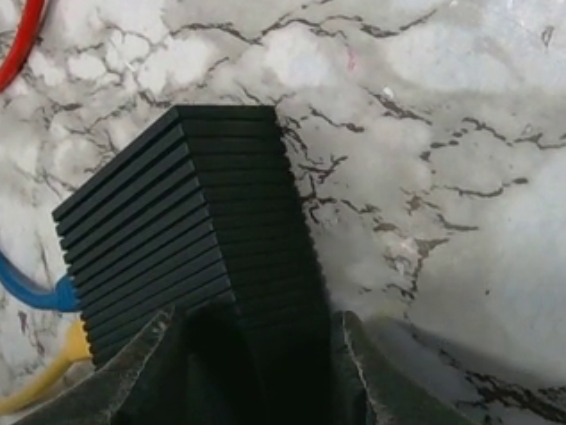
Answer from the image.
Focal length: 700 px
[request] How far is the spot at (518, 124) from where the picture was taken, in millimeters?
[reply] Roughly 122mm.
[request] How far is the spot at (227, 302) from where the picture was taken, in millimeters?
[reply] Roughly 144mm.
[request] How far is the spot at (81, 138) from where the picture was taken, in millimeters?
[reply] Roughly 234mm.
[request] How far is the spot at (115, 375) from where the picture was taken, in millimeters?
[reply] Roughly 104mm.
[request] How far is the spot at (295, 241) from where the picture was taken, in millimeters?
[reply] Roughly 156mm.
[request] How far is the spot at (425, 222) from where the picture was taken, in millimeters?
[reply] Roughly 137mm.
